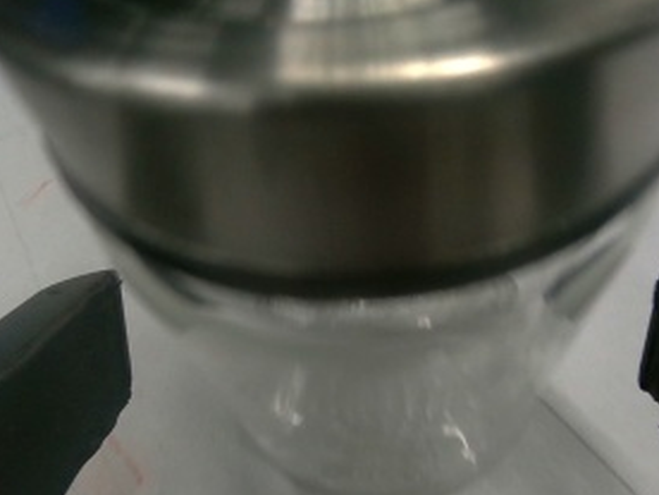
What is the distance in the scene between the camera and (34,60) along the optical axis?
229mm

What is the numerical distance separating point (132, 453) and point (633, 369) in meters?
0.121

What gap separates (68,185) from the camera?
182mm

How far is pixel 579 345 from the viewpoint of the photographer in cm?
12.6

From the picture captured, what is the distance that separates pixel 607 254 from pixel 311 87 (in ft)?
0.382

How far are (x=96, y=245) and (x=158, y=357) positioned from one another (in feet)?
0.160

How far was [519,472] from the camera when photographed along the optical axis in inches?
4.39

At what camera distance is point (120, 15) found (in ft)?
0.795

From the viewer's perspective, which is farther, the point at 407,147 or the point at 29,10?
the point at 29,10

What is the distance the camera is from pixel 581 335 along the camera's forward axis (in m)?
0.128

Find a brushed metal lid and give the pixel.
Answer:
(356, 149)

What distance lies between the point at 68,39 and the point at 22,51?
0.067 feet

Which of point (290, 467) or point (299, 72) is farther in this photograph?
point (299, 72)

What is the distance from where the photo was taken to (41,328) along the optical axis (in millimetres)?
67

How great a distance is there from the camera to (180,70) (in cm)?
21.2

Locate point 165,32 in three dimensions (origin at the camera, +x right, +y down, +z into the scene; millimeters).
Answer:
(-72, -95, 230)

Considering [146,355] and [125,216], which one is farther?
[125,216]

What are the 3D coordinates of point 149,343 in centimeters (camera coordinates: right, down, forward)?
(-4.9, 2.6, 14.2)
